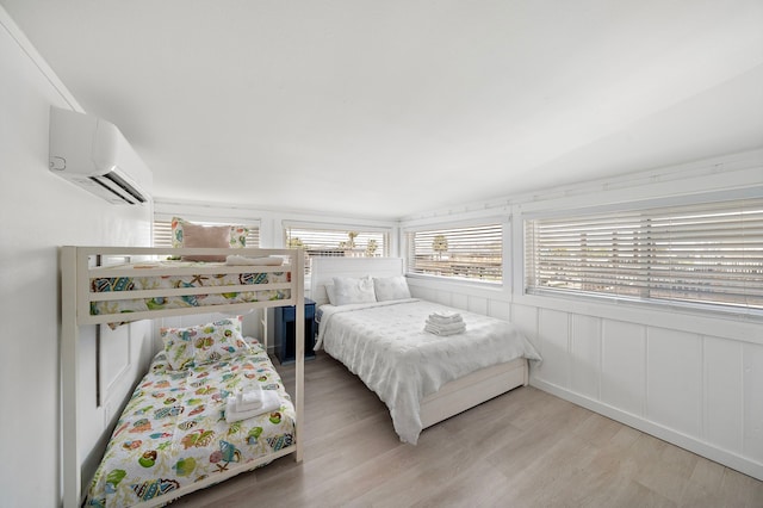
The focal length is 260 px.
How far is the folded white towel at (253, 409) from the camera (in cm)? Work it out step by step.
Edges: (224, 412), (280, 397)
True size ≈ 38.7 cm
Size in the image = √((280 − 224)² + (412 − 397)²) = 58 px
Depth = focal length × true size / size in the image = 260 × 38.7 / 58 = 173.5 cm
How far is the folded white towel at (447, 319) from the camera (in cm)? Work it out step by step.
Edges: (426, 318), (463, 319)
True size ≈ 35.2 cm
Size in the image = √((463 − 426)² + (319 − 318)²) = 37 px
Depth = focal length × true size / size in the image = 260 × 35.2 / 37 = 247.4 cm
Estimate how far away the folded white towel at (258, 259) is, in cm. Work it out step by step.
Edges: (225, 260), (284, 260)
True size ≈ 37.3 cm
Size in the image = 284 − 225 = 59 px
Depth = focal length × true size / size in the image = 260 × 37.3 / 59 = 164.4 cm
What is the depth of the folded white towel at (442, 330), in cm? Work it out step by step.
Edges: (424, 330), (466, 329)
True size ≈ 40.4 cm
Size in the image = √((466 − 424)² + (330 − 329)²) = 42 px
Depth = focal length × true size / size in the image = 260 × 40.4 / 42 = 250.1 cm
